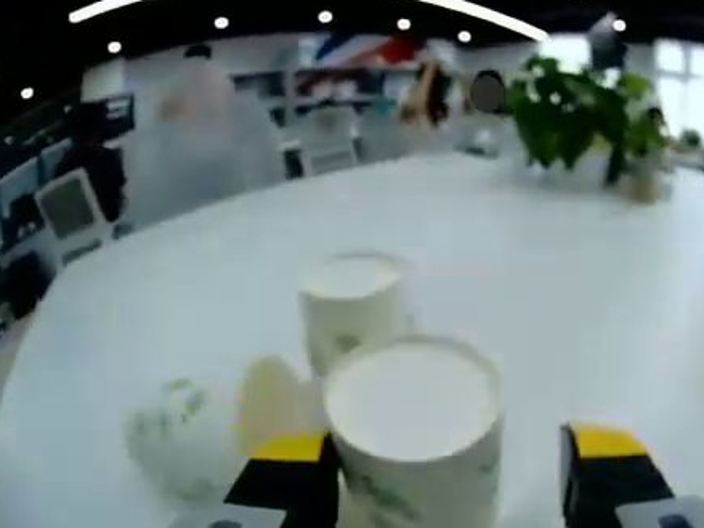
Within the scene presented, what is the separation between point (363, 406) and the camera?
93mm

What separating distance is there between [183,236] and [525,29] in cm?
592.4

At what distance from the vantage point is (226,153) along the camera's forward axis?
0.865 m

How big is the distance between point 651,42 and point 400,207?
556.3 cm

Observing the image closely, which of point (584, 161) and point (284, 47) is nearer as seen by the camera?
point (584, 161)

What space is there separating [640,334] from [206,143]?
0.978 m

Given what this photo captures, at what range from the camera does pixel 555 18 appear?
148.22 inches

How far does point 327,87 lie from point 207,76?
135.78 inches

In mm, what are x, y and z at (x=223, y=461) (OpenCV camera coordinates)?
(-55, 74, 112)

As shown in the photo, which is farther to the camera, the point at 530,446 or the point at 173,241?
the point at 173,241

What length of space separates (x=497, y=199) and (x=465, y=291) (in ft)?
1.131

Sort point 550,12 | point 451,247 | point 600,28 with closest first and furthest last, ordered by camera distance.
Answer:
point 451,247, point 600,28, point 550,12

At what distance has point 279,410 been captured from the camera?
0.479ft

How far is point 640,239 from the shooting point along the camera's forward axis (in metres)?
0.352

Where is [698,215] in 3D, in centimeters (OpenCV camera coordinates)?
(70.3, -12.1, 43.0)

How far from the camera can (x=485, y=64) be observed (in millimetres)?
5286

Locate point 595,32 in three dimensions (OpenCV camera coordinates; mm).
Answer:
(1409, -1549, 1391)

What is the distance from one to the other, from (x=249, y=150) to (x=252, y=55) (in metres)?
4.470

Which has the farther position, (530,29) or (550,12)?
(530,29)

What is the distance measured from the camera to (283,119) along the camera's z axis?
15.291ft

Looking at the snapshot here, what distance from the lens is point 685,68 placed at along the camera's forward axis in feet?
7.884

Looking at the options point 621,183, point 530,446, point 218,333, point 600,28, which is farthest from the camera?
point 600,28

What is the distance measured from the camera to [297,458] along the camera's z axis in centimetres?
9.3
